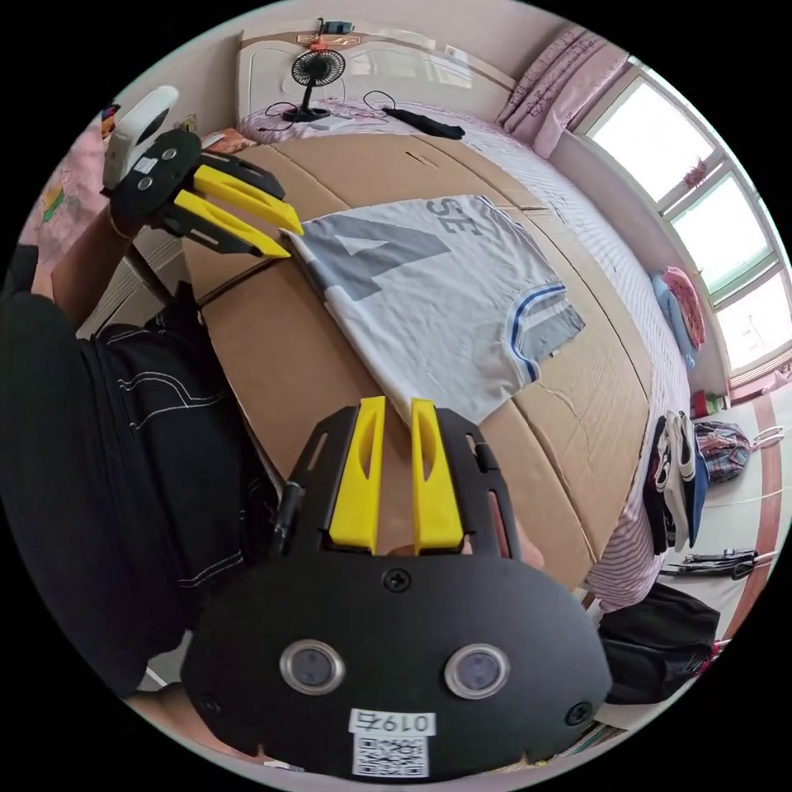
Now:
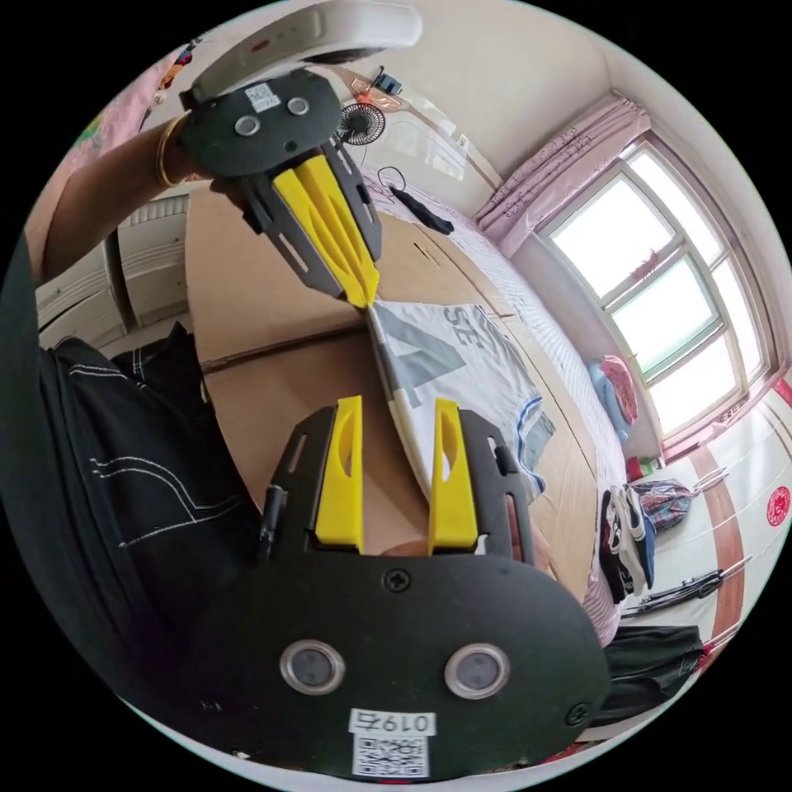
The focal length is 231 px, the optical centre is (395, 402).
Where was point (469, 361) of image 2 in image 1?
[455, 248]
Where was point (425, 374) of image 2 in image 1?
[389, 262]
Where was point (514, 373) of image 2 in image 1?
[525, 259]
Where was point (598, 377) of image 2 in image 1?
[661, 290]
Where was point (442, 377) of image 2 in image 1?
[412, 263]
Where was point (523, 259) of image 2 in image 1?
[562, 159]
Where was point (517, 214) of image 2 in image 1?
[542, 112]
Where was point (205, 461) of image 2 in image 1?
[202, 366]
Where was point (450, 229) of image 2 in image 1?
[461, 134]
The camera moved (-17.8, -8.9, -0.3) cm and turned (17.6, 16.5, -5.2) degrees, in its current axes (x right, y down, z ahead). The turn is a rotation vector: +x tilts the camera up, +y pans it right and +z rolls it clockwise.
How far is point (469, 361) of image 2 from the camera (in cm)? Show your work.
Same point in image 1: (455, 248)
Lens distortion: too large to triangulate
Depth by eye ≈ 58.5 cm
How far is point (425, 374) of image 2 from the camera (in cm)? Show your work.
Same point in image 1: (389, 262)
Lens distortion: too large to triangulate
Depth by eye ≈ 46.4 cm
